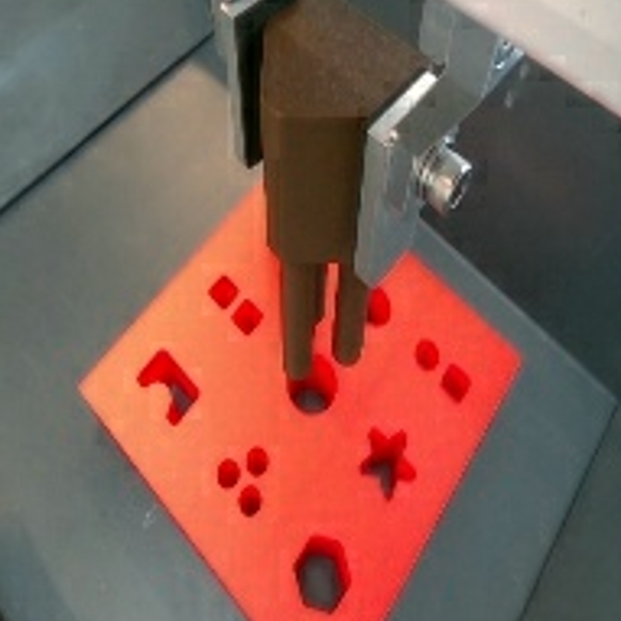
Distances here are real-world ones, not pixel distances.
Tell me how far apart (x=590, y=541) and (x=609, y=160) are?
0.205 metres

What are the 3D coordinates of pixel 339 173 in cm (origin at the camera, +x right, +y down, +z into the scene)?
(0.7, -2.6, 12.6)

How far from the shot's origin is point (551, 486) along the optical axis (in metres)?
0.402

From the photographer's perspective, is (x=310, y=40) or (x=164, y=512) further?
(x=164, y=512)

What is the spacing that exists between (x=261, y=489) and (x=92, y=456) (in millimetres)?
144

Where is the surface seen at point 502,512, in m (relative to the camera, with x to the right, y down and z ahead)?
(0.146, 0.115, 0.392)

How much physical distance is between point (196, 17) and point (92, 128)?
15.0cm

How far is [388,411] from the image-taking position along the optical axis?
1.192 ft

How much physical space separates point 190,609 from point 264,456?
9.6 cm

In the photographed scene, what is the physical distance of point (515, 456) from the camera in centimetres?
40.9

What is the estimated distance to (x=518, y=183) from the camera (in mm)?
416

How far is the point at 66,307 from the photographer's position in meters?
0.431

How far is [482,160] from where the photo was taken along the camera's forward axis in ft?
1.406

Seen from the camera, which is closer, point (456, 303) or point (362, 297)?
point (362, 297)

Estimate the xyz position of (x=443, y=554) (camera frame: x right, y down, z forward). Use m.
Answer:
(0.098, 0.134, 0.379)

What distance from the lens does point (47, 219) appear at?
0.462 meters

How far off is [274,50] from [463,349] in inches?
11.49

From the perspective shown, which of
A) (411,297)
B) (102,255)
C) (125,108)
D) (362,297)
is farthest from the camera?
(125,108)

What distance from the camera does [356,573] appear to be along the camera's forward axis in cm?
32.3

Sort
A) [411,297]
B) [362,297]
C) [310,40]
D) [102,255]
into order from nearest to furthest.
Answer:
[310,40]
[362,297]
[411,297]
[102,255]

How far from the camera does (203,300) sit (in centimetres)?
38.5

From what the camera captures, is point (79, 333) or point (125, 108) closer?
point (79, 333)

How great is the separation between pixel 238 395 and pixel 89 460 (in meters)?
0.129
